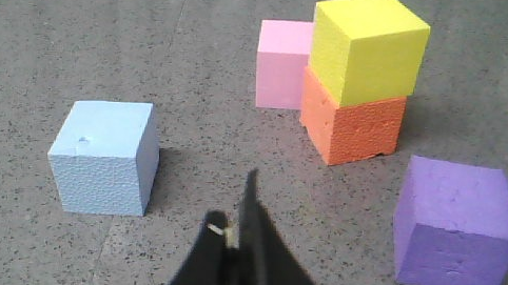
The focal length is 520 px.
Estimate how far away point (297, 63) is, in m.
0.450
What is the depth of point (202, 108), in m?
0.485
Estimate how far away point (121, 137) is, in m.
0.362
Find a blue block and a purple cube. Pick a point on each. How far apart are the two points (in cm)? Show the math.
Blue block: at (102, 155), depth ≈ 34.8 cm
Purple cube: at (456, 226), depth ≈ 29.9 cm
Gap across the image ≈ 21.7 cm
Depth gap = 34.8 − 29.9 = 4.9 cm
Distance = √(gap across the image² + depth gap²) = √(21.7² + 4.9²) = 22.2 cm
